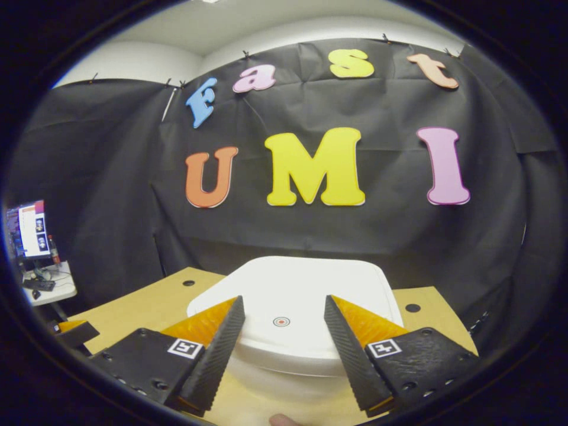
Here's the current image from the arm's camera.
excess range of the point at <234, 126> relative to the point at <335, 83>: 0.182 metres
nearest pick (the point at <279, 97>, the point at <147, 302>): the point at <147, 302>
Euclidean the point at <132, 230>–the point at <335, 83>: 1.301 metres
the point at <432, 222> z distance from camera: 0.475 metres
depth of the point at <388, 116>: 0.514 metres
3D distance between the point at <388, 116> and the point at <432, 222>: 0.445 metres
